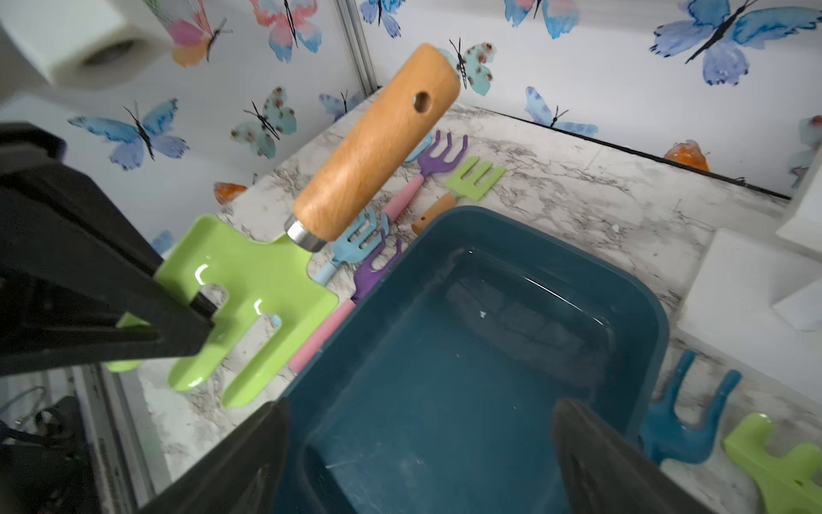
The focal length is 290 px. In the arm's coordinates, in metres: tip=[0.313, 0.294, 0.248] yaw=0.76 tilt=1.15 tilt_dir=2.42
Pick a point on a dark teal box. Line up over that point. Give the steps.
Dark teal box: at (489, 355)
Spot straight below the gripper: (462, 474)
Error right in the picture: about 0.039 m
Error up in the picture: about 0.099 m
Picture right, in the arm's axes = (cos(yaw), sin(yaw)) = (cos(0.76), sin(0.76)) = (0.725, 0.689)
Picture up, in the arm's axes = (-sin(yaw), cos(yaw)) = (-0.689, 0.725)
Move = error right * picture right + error up * picture up = 0.039 * (0.725, 0.689) + 0.099 * (-0.689, 0.725) = (-0.040, 0.099) m
Target = tip + move = (0.313, 0.294) + (-0.040, 0.099) = (0.273, 0.393) m
Length of the move = sqrt((-0.040)^2 + 0.099^2) = 0.107 m
Lined up before the move (within 0.02 m)? 0.107 >= 0.02, so no
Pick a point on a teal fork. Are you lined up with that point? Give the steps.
Teal fork: at (680, 427)
Spot straight below the gripper: (462, 474)
Error right in the picture: about 0.194 m
Error up in the picture: about 0.030 m
Picture right, in the arm's axes = (cos(yaw), sin(yaw)) = (cos(0.76), sin(0.76)) = (0.725, 0.689)
Picture up, in the arm's axes = (-sin(yaw), cos(yaw)) = (-0.689, 0.725)
Move = error right * picture right + error up * picture up = 0.194 * (0.725, 0.689) + 0.030 * (-0.689, 0.725) = (0.120, 0.155) m
Target = tip + move = (0.313, 0.294) + (0.120, 0.155) = (0.433, 0.449) m
Length of the move = sqrt(0.120^2 + 0.155^2) = 0.196 m
Lined up (within 0.02 m)? 0.196 >= 0.02, so no
